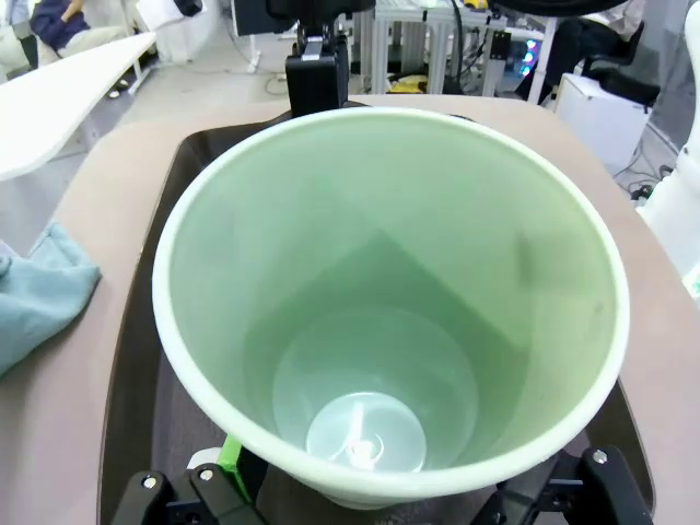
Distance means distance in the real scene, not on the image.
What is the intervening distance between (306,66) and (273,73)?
10.021 feet

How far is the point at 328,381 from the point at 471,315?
0.08 m

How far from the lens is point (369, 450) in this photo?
17.9 centimetres

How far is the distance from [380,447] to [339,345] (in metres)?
0.05

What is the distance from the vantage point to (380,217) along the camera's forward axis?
14.5 cm

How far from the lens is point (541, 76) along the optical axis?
1.75 metres

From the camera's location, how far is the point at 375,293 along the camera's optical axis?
17.0cm

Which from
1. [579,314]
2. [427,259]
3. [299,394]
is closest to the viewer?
[579,314]

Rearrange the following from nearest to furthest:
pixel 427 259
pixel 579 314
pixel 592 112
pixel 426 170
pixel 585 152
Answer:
pixel 579 314
pixel 426 170
pixel 427 259
pixel 585 152
pixel 592 112

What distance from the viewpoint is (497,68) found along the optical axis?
5.319ft

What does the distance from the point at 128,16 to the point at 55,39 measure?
791 mm

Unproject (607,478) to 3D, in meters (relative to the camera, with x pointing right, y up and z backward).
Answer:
(0.063, -0.049, -0.077)

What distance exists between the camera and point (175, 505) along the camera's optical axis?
0.08 metres

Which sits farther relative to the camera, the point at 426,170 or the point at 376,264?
the point at 376,264

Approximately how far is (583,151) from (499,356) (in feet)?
1.27

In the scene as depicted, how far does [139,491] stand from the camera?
0.08 metres

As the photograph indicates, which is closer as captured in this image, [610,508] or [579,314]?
[610,508]

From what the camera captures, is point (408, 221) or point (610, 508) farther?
point (408, 221)

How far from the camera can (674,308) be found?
261 mm

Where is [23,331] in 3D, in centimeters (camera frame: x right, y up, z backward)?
(-24.0, -3.5, -21.2)

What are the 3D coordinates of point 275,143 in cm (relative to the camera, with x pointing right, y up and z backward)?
(-2.6, 4.5, -11.9)

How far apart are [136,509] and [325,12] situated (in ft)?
0.76

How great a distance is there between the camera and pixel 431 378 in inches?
7.00
